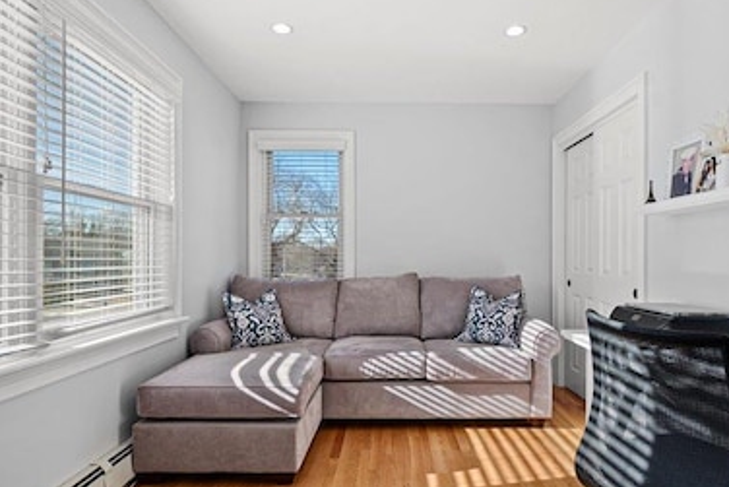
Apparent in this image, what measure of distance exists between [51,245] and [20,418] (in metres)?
0.68

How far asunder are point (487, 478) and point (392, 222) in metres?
2.48

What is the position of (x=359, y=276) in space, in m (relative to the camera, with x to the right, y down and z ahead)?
(-0.02, 0.30, 4.56)

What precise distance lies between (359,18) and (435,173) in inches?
71.5

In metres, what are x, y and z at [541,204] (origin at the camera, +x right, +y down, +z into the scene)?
(1.61, -0.34, 4.47)

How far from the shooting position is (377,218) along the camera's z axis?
4.57 metres

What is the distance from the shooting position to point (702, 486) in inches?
44.6

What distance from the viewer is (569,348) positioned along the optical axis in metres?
4.17

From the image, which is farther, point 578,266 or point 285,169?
point 285,169

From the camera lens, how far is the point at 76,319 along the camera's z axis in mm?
2323

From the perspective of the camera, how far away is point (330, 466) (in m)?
2.75

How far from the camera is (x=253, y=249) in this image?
4.65m

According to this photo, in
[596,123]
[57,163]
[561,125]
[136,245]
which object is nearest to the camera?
[57,163]

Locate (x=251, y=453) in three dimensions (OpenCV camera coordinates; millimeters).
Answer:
(-558, 1055, 2565)

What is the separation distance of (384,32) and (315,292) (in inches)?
81.4

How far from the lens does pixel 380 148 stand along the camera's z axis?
4.58m

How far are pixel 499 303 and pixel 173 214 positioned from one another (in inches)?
93.9

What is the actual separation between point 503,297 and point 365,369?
4.43 ft

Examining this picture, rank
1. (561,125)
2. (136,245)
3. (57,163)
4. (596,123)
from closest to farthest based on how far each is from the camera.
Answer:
(57,163), (136,245), (596,123), (561,125)

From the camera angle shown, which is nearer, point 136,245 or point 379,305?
point 136,245

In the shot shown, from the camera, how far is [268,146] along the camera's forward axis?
4.67 metres

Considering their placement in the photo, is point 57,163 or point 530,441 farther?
point 530,441

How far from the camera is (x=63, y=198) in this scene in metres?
2.26
